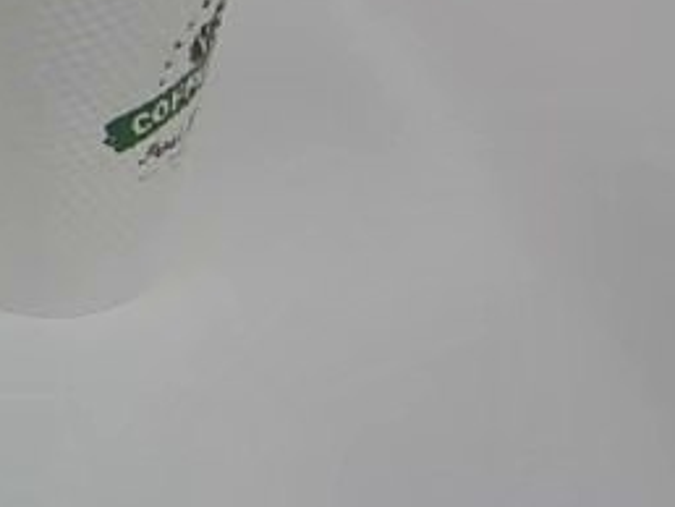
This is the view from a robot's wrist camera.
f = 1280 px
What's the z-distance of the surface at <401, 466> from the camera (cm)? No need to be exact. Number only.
29
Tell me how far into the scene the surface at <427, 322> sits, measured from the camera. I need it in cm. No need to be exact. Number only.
33
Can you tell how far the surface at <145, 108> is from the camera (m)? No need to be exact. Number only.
0.26
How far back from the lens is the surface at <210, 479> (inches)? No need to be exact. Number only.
11
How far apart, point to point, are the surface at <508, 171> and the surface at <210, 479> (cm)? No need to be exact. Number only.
15
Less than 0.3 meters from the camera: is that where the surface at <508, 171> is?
No.
